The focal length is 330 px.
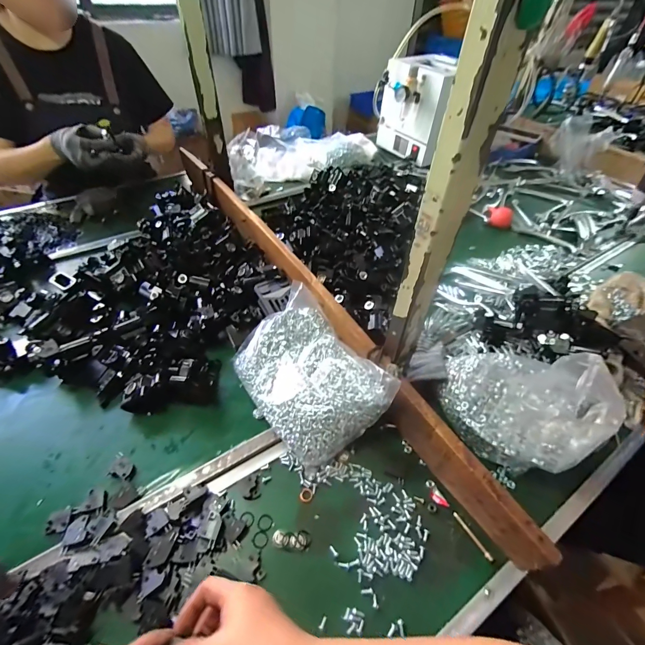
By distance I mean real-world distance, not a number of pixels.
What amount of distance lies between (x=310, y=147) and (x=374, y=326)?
763mm

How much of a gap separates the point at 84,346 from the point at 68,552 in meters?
0.28

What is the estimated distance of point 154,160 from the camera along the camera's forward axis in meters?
2.20

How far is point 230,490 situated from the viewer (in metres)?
0.42

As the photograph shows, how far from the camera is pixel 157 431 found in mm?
475

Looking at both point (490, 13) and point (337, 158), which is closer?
point (490, 13)

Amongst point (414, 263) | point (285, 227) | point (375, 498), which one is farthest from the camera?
point (285, 227)

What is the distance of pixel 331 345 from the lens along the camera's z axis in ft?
1.74

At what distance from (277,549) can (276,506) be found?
1.80 inches

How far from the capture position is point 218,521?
1.287ft

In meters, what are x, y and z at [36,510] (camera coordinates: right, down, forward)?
(-0.349, 0.229, 0.404)

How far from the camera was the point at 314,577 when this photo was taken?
1.199 ft

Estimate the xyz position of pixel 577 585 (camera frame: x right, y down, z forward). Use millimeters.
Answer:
(713, 736, 925)

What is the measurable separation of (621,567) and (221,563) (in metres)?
1.09

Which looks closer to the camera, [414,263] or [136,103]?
[414,263]

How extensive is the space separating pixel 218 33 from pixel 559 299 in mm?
2479

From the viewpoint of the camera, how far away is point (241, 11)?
2021 mm

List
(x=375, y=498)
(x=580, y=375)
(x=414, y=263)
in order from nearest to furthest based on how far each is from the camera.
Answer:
(x=414, y=263)
(x=580, y=375)
(x=375, y=498)

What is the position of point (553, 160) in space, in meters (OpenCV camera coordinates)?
(0.799, -0.560, 1.144)

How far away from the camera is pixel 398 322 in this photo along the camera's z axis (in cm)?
40.7

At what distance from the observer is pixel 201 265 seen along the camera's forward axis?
66.4 cm

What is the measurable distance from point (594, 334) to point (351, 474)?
47.5 centimetres

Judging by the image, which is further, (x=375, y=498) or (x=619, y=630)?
(x=619, y=630)
